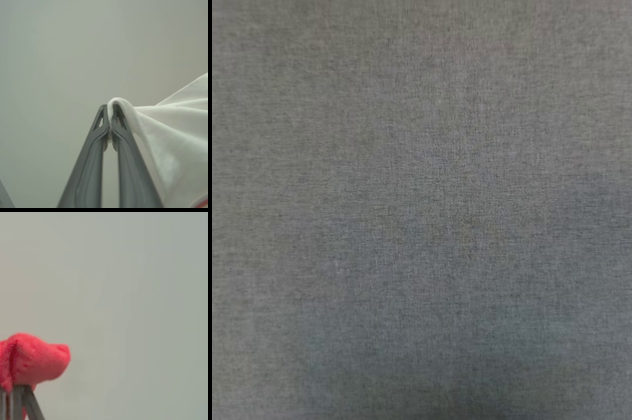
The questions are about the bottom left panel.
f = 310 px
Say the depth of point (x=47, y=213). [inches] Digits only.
9.9
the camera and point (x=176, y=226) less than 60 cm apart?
Yes.
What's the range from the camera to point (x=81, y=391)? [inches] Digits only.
12.0
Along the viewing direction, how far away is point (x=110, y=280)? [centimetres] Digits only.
27.9
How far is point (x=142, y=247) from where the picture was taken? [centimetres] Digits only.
27.8
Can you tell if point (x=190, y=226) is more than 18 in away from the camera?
No.
